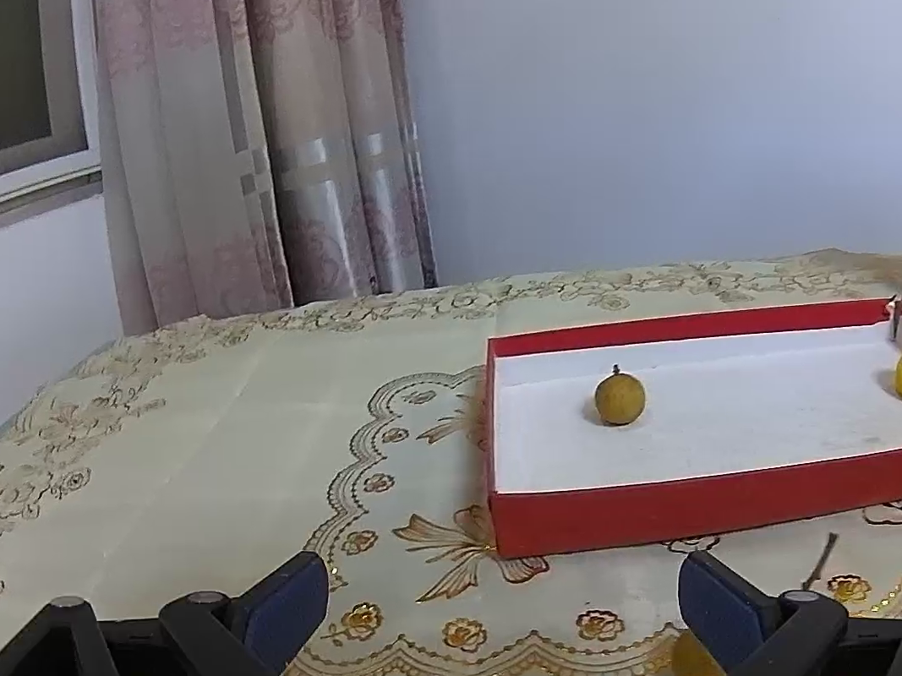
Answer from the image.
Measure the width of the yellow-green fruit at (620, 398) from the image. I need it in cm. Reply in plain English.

Probably around 2.9 cm.

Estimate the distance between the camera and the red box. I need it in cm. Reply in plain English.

Roughly 35.2 cm.

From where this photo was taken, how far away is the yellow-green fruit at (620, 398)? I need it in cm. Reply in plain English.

It's 35.2 cm away.

